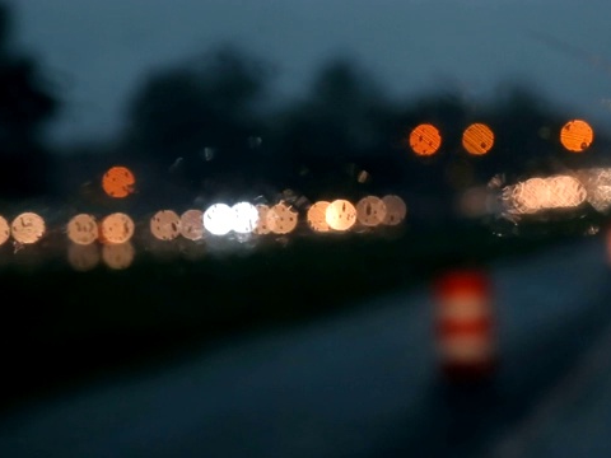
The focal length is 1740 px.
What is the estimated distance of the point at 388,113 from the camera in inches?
677

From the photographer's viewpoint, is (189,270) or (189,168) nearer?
(189,168)

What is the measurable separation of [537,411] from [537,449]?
1.52 m

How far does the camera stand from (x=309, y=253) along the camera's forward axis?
2072 centimetres

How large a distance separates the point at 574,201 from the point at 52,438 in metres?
8.34

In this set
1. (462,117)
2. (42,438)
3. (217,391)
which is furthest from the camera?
(462,117)

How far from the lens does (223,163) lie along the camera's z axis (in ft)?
53.5

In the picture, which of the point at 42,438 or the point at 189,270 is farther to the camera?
the point at 189,270

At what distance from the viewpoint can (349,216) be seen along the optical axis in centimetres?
1822

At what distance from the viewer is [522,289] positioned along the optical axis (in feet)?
67.1

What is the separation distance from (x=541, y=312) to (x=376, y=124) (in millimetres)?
2638

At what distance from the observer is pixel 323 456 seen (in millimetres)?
9586

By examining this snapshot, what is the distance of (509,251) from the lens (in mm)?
22926

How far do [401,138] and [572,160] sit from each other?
80.7 inches

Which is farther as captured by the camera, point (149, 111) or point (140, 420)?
point (149, 111)

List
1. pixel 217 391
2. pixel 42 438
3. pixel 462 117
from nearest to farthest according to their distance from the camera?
pixel 42 438
pixel 217 391
pixel 462 117

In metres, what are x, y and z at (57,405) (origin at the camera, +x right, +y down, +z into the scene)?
(-1.73, 1.23, 12.21)

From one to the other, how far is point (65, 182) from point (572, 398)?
7.97m

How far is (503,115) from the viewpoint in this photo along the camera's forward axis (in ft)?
51.2

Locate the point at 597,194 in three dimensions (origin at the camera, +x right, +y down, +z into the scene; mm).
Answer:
(2981, -357, 17768)

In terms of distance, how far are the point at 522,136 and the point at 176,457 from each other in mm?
7121

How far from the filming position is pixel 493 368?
1233cm

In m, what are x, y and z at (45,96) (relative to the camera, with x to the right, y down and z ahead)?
(-2.46, -1.26, 16.46)
